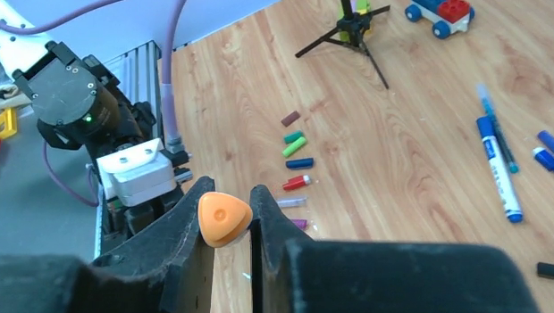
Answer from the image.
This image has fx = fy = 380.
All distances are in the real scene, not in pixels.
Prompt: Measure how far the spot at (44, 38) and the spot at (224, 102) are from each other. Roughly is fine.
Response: 36 cm.

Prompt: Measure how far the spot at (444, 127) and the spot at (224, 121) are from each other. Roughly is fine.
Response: 36 cm.

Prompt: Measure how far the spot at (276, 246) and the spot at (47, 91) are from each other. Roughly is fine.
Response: 31 cm.

